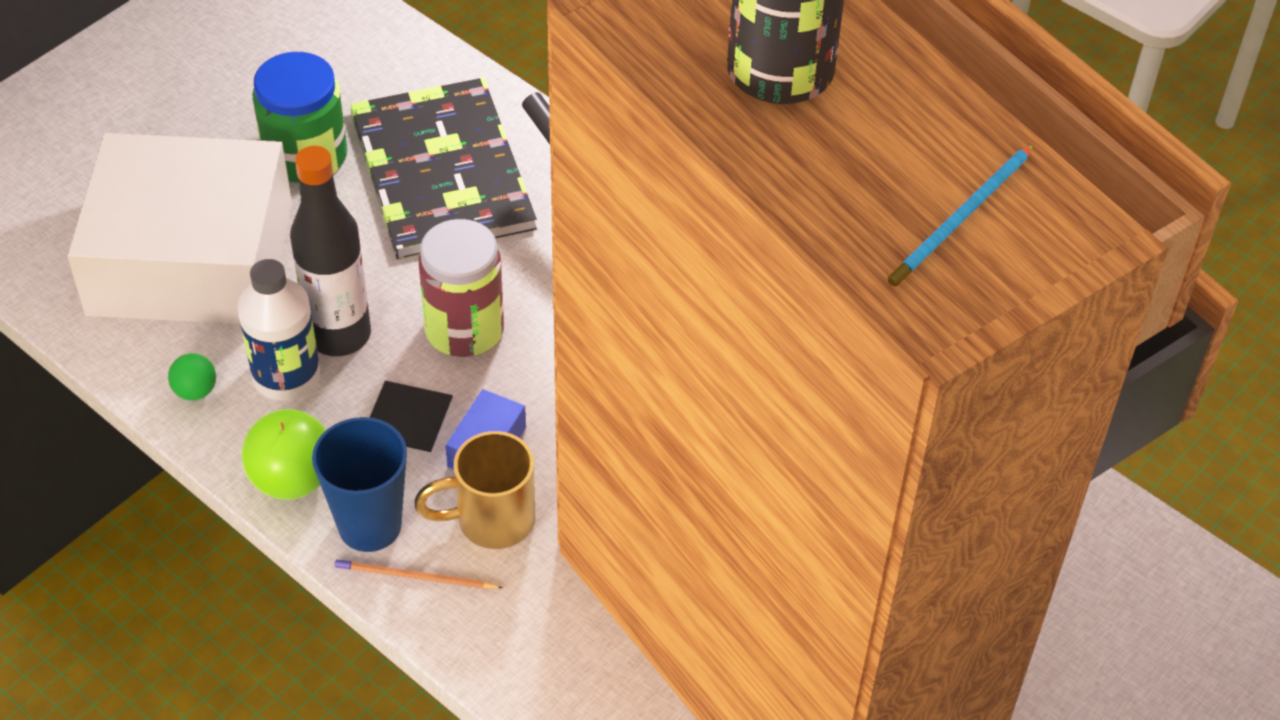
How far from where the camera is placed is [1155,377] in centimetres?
137.8

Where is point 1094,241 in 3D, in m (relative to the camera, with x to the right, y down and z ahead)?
(0.259, -0.067, 1.172)

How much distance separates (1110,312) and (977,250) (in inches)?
3.44

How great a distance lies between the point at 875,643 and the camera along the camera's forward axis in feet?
4.346

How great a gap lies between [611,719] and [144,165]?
0.694 meters

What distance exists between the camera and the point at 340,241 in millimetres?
1787

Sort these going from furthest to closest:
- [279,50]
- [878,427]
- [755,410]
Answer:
[279,50] > [755,410] > [878,427]

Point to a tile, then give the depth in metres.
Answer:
(412, 412), 1.855 metres

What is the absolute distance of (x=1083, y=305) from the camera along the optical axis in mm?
1150

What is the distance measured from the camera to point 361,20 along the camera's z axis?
217.8 cm

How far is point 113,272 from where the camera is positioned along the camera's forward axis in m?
1.867

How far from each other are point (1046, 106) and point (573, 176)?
1.024 feet

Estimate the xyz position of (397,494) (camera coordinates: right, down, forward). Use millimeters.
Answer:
(-202, 112, 1712)

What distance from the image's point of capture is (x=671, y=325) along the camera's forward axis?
1.352m

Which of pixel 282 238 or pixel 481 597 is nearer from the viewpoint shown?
pixel 481 597

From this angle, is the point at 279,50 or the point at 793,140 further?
the point at 279,50

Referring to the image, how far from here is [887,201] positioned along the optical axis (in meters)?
1.188

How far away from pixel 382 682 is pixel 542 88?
41.71 inches

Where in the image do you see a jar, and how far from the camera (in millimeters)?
(299, 107), 1948 millimeters
